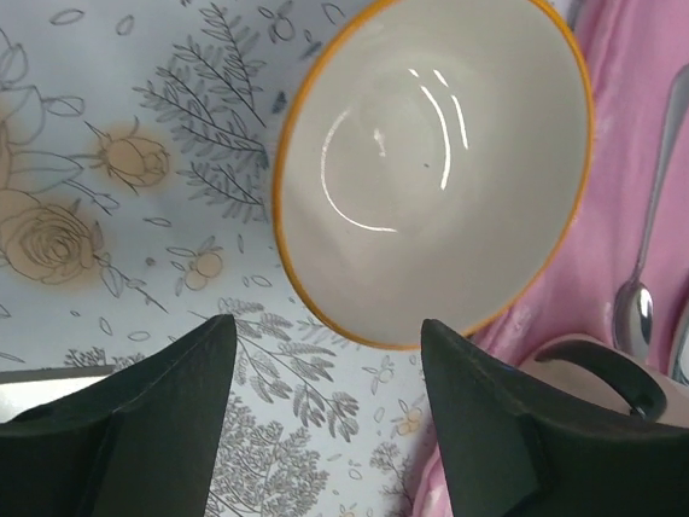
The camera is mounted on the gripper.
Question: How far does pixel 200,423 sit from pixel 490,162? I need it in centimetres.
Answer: 14.1 centimetres.

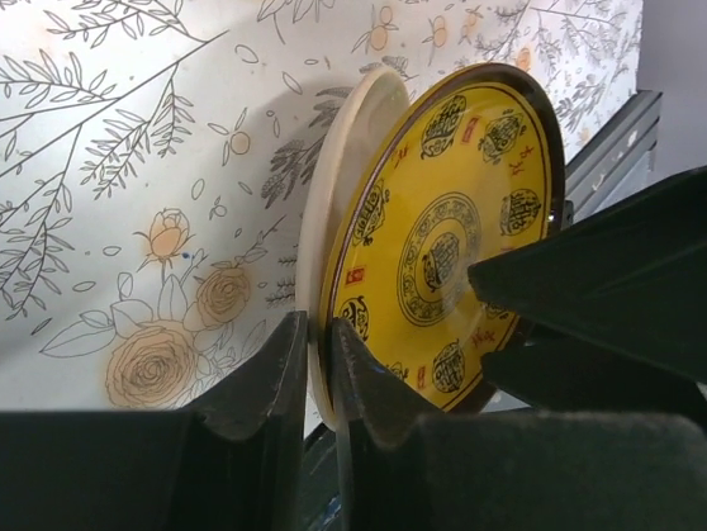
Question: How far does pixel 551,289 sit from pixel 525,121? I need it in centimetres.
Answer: 7.9 centimetres.

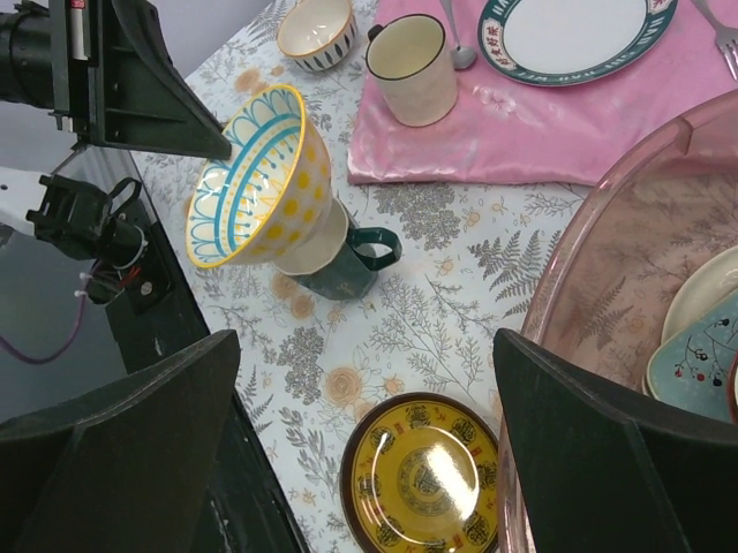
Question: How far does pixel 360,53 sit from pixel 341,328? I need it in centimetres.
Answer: 39.2 centimetres.

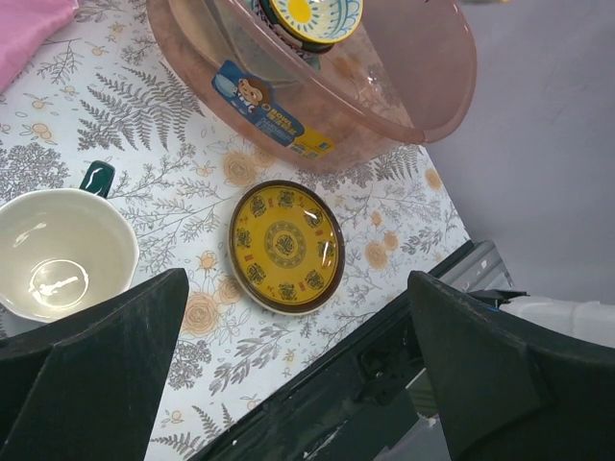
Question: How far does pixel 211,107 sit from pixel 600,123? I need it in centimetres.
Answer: 52.5 centimetres.

